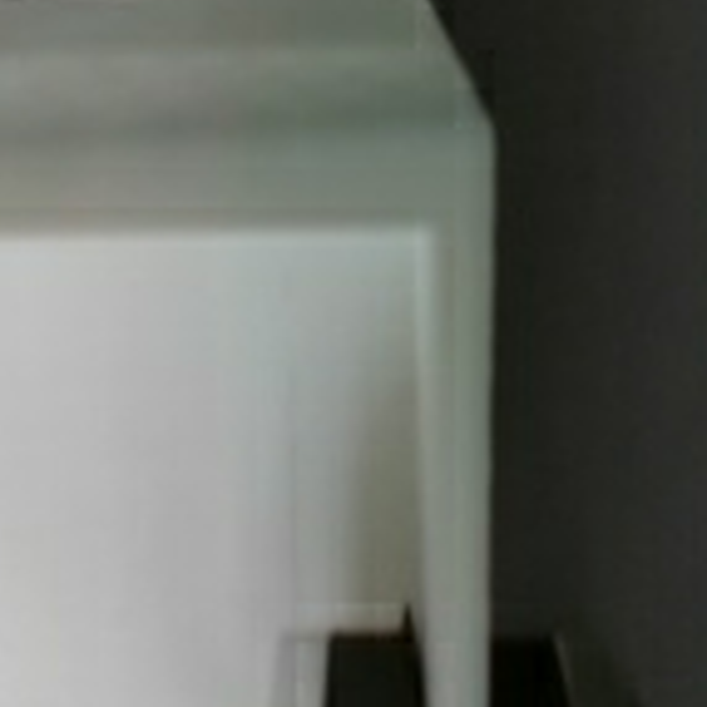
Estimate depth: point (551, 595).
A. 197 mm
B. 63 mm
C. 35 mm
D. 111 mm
A
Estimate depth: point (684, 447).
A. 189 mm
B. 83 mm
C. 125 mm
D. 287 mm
A
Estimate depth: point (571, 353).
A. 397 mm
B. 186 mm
B
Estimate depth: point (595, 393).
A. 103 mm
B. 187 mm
B
